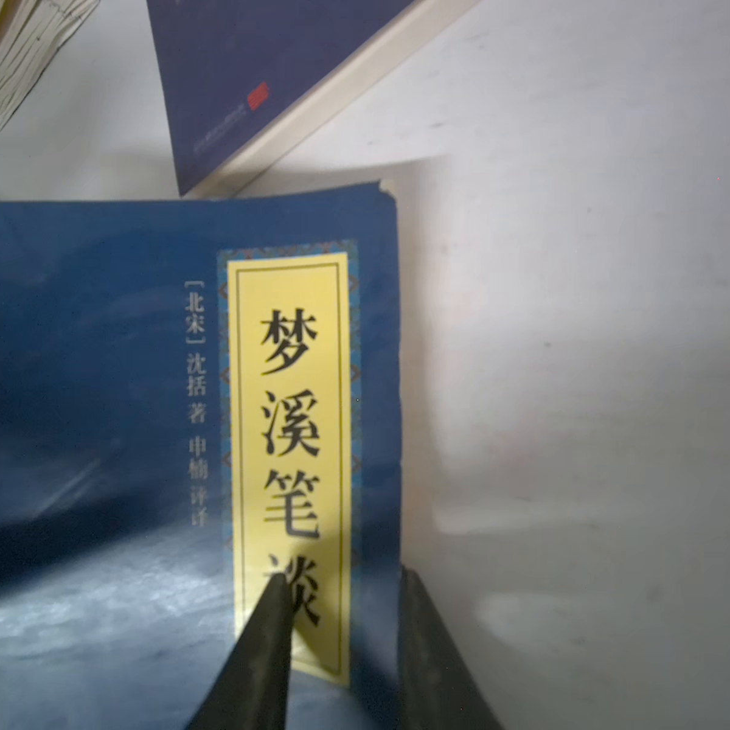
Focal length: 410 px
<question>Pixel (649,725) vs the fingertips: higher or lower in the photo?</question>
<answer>lower</answer>
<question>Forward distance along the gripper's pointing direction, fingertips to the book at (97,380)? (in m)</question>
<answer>approx. 0.033 metres</answer>
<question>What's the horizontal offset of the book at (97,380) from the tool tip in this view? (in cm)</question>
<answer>left: 6.4 centimetres</answer>
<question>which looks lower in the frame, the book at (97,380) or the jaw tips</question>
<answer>the jaw tips</answer>
